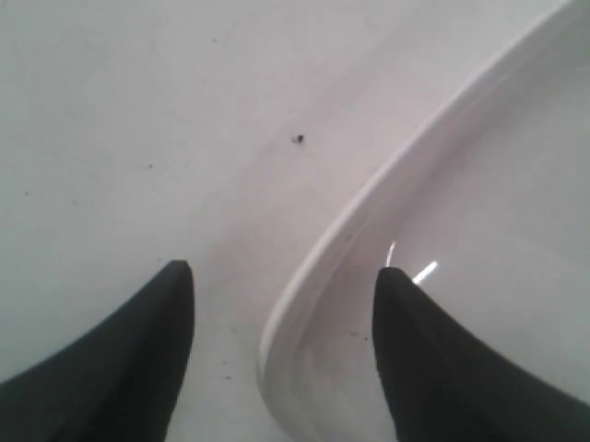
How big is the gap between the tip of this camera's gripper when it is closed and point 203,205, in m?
0.051

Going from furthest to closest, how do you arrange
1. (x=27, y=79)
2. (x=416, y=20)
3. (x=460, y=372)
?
(x=416, y=20) > (x=27, y=79) > (x=460, y=372)

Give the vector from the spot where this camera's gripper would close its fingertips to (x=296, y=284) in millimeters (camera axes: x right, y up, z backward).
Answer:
(1, 2, -45)

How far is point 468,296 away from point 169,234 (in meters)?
0.120

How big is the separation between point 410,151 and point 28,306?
136 mm

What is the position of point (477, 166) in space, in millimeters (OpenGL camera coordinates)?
(72, 14, -178)

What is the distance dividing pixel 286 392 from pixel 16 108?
0.434 ft

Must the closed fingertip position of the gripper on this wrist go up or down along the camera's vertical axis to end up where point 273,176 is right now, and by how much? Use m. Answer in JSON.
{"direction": "up", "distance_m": 0.041}

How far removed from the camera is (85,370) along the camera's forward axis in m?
0.074

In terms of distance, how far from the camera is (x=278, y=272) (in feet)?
0.534

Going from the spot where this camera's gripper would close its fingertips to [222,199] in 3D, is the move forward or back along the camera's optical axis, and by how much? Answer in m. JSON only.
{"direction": "forward", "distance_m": 0.030}

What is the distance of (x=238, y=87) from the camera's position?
0.144 metres

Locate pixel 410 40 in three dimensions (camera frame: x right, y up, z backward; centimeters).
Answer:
(4.1, 5.7, -15.9)

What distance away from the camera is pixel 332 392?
0.178m

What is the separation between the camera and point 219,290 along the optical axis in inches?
6.18

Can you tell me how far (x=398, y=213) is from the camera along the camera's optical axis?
0.173m

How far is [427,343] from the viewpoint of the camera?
0.086 meters

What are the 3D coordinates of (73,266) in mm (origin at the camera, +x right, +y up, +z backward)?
(-67, -19, -139)

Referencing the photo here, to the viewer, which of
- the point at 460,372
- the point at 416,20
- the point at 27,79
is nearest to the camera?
the point at 460,372

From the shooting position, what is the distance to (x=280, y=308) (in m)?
0.165

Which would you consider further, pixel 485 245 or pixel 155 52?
pixel 485 245

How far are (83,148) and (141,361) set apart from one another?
0.075 meters

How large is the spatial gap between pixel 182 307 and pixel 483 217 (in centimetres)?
12.7

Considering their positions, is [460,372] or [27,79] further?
[27,79]

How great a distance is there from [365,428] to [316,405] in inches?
0.94

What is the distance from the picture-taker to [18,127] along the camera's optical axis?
127mm
